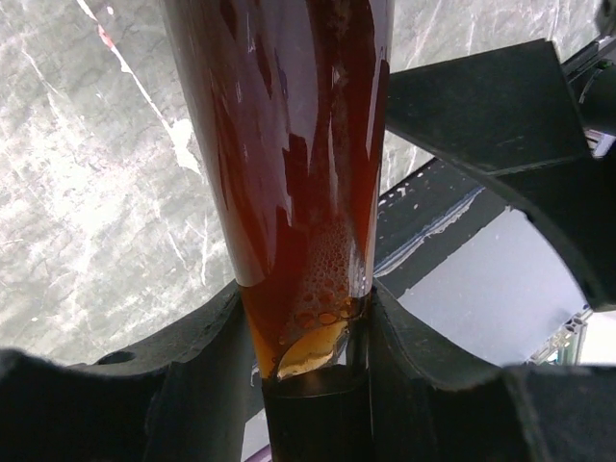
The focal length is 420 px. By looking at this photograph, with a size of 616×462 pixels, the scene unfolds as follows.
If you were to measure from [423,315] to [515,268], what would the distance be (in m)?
0.15

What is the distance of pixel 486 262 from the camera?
464mm

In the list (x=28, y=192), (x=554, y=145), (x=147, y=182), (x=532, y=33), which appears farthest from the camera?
(x=532, y=33)

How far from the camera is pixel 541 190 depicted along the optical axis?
0.448ft

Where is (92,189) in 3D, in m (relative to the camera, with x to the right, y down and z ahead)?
(-0.115, -0.023, 0.229)

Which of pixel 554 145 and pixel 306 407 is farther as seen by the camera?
pixel 554 145

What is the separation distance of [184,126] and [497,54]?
164mm

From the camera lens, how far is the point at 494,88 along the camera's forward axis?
0.15 m

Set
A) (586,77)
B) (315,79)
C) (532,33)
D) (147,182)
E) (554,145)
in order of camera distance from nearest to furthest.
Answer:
(315,79) < (554,145) < (147,182) < (532,33) < (586,77)

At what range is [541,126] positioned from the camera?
0.14 metres

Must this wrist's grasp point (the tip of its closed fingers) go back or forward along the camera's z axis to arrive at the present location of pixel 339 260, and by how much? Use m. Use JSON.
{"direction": "back", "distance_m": 0.041}

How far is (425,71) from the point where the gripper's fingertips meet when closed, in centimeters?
9.3

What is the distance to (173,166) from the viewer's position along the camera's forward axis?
0.802 feet

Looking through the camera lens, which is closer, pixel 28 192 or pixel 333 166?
pixel 333 166

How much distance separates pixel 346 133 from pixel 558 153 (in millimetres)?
86

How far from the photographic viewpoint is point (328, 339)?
0.12 meters

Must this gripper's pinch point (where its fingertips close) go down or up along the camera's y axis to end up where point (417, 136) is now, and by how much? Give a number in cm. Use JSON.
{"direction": "up", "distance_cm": 5.4}

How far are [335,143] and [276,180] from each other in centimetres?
1.7

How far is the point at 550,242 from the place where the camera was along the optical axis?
0.465ft

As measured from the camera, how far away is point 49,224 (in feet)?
0.74

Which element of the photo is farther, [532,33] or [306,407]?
[532,33]

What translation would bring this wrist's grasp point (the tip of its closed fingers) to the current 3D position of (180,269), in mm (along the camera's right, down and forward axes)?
(-86, 7, 129)

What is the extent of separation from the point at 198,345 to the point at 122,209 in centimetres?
18.3

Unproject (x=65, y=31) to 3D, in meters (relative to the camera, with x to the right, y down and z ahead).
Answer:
(-0.109, -0.090, 0.193)

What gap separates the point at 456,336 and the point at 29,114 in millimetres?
480

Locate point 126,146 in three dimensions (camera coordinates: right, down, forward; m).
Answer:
(-0.097, -0.045, 0.227)

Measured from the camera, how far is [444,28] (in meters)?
0.29
